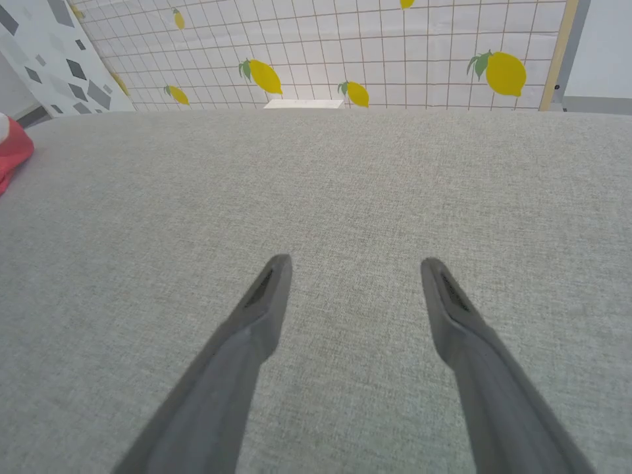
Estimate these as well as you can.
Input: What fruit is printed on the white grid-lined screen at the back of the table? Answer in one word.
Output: Lemons
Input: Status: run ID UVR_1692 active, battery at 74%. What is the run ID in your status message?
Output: The run ID is UVR_1692.
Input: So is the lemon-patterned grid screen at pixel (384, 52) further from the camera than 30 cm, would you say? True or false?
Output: True.
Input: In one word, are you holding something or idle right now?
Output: Idle
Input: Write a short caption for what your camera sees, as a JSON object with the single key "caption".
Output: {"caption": "Two dark gripper fingers over a mostly empty grey surface, with a patterned screen behind and something red at the left edge"}
